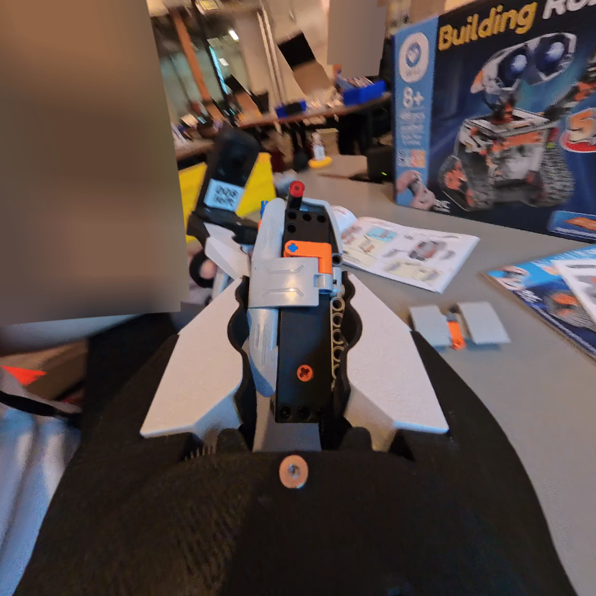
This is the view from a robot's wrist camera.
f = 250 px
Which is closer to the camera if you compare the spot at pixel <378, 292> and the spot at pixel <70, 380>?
spot at pixel <378, 292>
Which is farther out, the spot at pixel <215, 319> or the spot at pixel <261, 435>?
spot at pixel <261, 435>
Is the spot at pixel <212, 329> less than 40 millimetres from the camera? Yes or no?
No.
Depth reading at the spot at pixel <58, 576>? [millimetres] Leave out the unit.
41
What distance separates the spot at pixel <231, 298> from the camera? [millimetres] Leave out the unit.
111
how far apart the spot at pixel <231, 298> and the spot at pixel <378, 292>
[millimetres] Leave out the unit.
217
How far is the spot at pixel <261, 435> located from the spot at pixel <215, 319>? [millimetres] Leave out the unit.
138
